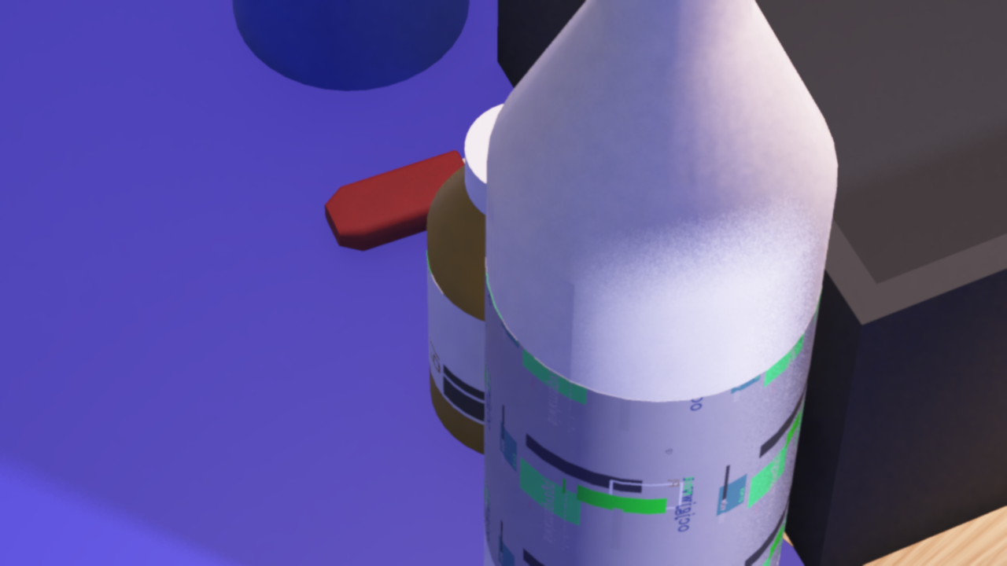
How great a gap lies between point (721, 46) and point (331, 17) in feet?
0.963

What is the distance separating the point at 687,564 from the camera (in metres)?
0.742

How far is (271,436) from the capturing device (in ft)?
2.808

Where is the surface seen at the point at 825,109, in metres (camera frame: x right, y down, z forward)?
(0.095, -0.051, 0.922)

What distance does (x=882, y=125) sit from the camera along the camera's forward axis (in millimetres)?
918

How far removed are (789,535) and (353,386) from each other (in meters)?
0.128

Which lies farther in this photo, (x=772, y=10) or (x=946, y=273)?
(x=772, y=10)

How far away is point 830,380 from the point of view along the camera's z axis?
765 millimetres

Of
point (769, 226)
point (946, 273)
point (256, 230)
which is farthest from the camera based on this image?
point (256, 230)

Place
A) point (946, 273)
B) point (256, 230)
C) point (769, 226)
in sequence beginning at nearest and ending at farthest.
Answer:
point (769, 226) < point (946, 273) < point (256, 230)

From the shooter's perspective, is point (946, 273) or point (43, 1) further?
point (43, 1)

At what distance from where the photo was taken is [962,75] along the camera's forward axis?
930mm

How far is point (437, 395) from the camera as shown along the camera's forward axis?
2.793ft

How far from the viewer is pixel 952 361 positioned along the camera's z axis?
76.6cm

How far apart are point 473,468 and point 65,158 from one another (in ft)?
0.526

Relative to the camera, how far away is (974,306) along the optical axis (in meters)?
0.750

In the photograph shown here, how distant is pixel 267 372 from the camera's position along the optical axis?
86.9 centimetres

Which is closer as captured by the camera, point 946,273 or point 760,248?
point 760,248

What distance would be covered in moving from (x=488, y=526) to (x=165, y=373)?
0.430 feet

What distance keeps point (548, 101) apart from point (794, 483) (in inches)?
7.91

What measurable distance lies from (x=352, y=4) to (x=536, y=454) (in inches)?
8.64

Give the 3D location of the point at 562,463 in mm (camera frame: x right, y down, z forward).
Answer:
(13, 41, 714)

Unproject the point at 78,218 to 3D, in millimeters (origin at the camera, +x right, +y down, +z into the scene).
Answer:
(-122, -19, 900)
